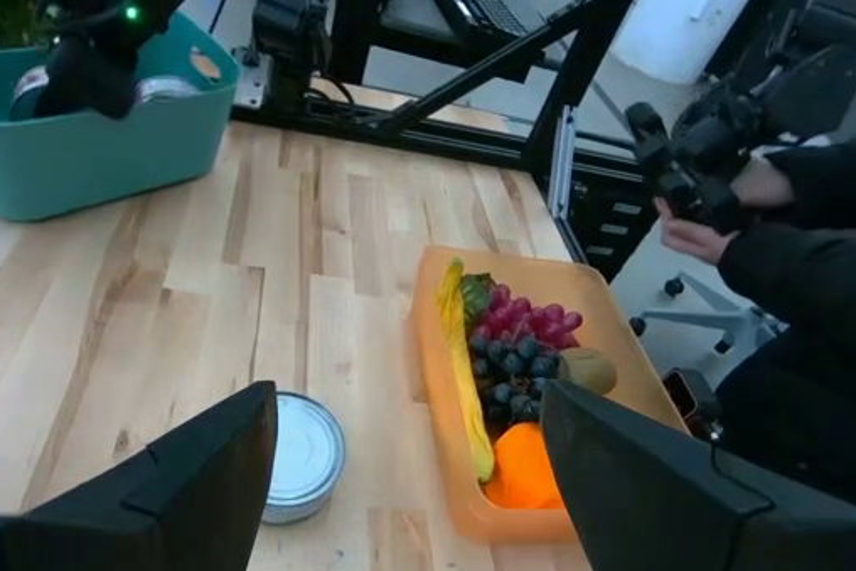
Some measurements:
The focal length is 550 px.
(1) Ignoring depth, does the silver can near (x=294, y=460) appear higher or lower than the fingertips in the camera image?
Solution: lower
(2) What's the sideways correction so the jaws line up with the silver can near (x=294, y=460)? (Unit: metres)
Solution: 0.056 m to the left
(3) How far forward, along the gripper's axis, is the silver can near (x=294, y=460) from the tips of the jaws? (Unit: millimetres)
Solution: 205 mm
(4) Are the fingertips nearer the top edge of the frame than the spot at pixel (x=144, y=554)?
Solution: yes
